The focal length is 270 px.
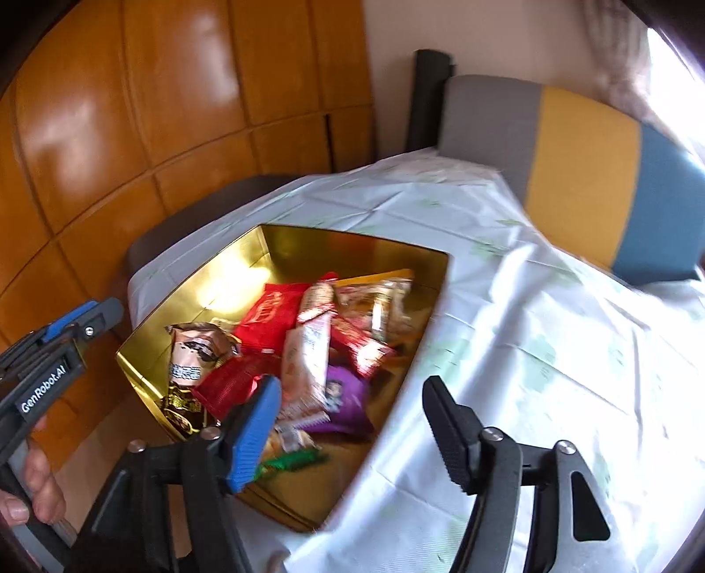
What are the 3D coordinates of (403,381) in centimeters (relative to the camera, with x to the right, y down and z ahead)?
(4.4, 6.2, 21.8)

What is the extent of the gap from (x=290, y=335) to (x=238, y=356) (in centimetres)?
4.7

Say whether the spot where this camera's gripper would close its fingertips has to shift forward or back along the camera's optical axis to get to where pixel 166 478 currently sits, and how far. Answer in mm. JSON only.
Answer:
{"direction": "back", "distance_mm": 74}

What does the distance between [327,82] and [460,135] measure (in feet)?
2.080

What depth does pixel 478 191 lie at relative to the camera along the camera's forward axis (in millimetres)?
482

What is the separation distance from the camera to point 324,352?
0.193 meters

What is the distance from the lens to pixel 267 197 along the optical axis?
60.0 centimetres

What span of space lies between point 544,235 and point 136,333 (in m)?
1.062

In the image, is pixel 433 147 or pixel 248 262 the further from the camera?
pixel 433 147

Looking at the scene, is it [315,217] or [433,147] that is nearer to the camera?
[315,217]

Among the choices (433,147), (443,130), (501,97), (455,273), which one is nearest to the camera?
(455,273)

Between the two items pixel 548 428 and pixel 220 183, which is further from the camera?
pixel 220 183

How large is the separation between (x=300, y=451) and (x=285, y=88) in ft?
3.780

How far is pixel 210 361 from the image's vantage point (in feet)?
0.641

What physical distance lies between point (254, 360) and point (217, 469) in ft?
0.471

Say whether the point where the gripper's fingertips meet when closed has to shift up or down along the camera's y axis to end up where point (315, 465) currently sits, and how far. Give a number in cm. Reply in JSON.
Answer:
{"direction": "down", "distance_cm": 8.0}

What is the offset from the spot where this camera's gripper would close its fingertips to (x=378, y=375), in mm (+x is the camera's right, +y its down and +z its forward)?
(23, 22, 100)

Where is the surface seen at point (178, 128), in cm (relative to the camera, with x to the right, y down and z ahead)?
(-53.9, -56.1, 57.6)

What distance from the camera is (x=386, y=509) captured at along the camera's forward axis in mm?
149

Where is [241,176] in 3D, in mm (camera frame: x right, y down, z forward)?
(-400, -478, 850)

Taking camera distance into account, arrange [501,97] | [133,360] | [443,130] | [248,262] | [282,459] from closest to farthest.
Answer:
[282,459], [133,360], [248,262], [501,97], [443,130]

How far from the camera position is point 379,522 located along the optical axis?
143 millimetres

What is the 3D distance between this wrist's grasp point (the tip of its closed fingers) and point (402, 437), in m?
0.094

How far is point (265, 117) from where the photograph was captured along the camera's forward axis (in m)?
0.792

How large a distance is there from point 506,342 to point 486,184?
19.15 inches

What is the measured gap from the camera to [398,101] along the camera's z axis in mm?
1081

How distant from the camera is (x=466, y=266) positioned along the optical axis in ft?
1.064
